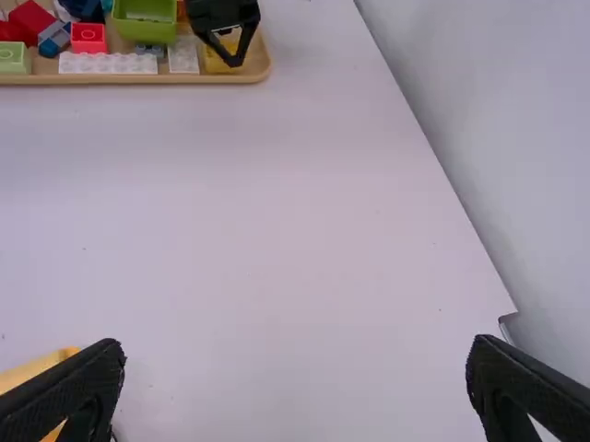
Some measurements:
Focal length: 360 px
The block near (88,36): still ahead of the fingertips after they advance 210 millimetres in the direction they face?
A: Yes
B: No
A: Yes
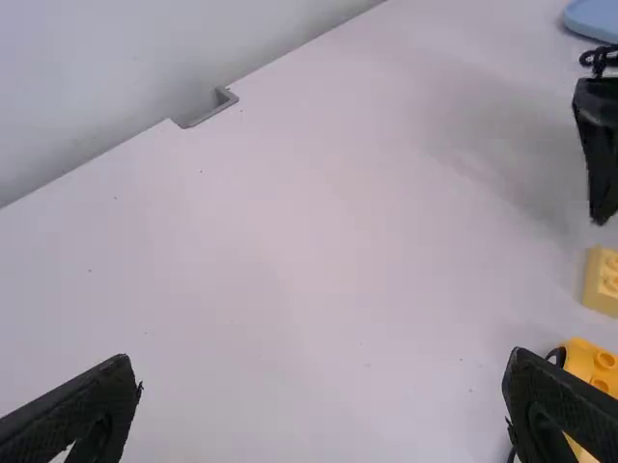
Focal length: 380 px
The block near (600,298): still ahead of the fingertips after they advance 200 millimetres in the direction they face?
A: Yes
B: No
B: No
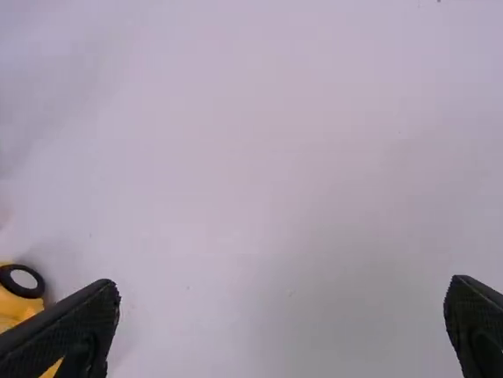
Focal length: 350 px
The wheel: still ahead of the fingertips after they advance 200 millimetres in the direction they face?
A: No
B: Yes
A: No
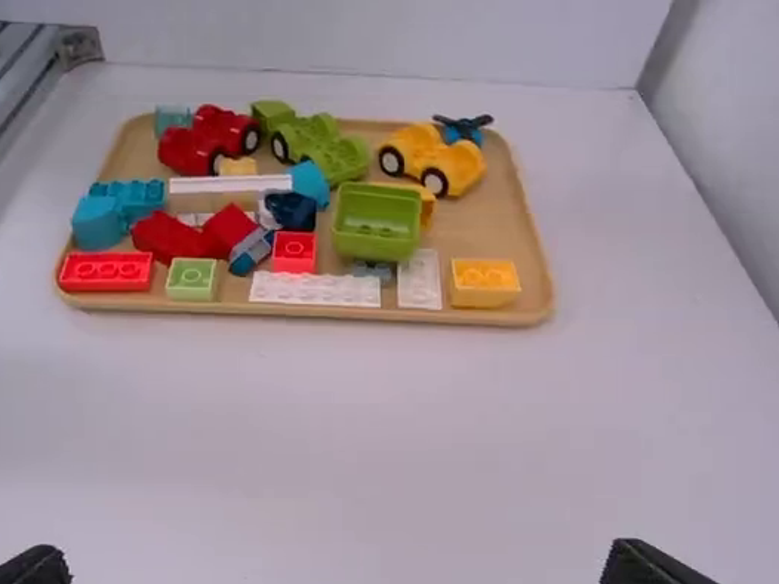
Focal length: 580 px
The yellow block near (483,282): still ahead of the fingertips after they advance 210 millimetres in the direction they face?
A: Yes
B: No
A: Yes
